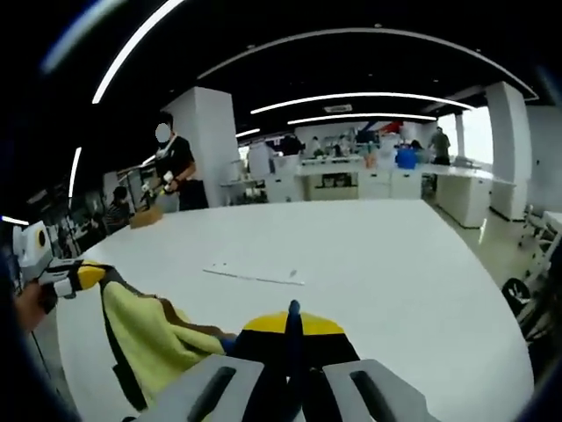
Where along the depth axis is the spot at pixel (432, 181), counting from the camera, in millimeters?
2971 mm
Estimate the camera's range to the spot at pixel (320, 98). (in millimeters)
4026 mm
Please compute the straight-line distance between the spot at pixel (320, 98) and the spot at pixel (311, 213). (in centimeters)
467.2 cm
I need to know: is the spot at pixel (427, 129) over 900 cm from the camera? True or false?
False
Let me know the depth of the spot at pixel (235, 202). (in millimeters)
2939 mm
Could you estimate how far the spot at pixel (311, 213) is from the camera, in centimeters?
78.6 cm
